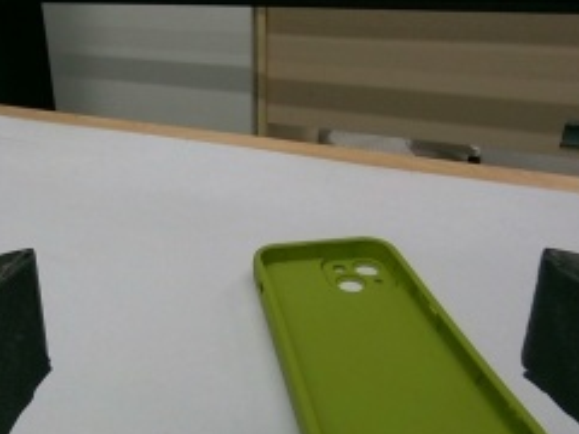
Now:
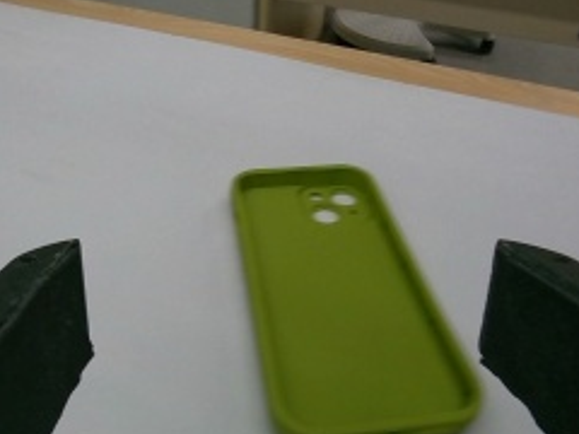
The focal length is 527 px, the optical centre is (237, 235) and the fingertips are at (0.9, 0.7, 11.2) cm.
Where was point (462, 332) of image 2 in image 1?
[510, 385]
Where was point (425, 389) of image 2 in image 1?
out of view
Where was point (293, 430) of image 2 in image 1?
out of view
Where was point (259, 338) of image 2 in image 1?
[296, 400]
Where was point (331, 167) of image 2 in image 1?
[352, 239]
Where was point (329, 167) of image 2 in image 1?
[350, 239]
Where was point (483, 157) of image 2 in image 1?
[500, 229]
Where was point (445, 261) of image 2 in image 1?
[480, 323]
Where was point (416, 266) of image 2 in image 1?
[452, 325]
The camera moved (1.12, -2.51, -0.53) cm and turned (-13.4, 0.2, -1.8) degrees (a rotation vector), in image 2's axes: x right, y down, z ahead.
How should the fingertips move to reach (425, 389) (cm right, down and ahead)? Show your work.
Same point in image 1: out of view, so can't triangulate
Depth ~ 19.0 cm
Right of the camera = (x - centre x) * depth / focal length = (425 - 237) * 19.0 / 527 = 6.8 cm
Down from the camera = (y - centre y) * depth / focal length = (389 - 235) * 19.0 / 527 = 5.6 cm
From the fingertips = (right, down, depth) - fingertips = (6.8, 5.6, 19.0) - (0.9, 0.7, 11.2) = (5.9, 4.9, 7.8) cm
Is that point where the fingertips would close? no
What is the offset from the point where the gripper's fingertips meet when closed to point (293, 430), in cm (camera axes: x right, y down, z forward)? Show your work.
Same point in image 1: out of view, so can't triangulate
Depth ~ 17.0 cm
Right of the camera = (x - centre x) * depth / focal length = (293 - 237) * 17.0 / 527 = 1.8 cm
Down from the camera = (y - centre y) * depth / focal length = (430 - 235) * 17.0 / 527 = 6.3 cm
From the fingertips = (right, down, depth) - fingertips = (1.8, 6.3, 17.0) - (0.9, 0.7, 11.2) = (0.9, 5.6, 5.8) cm
Is that point where the fingertips would close? no
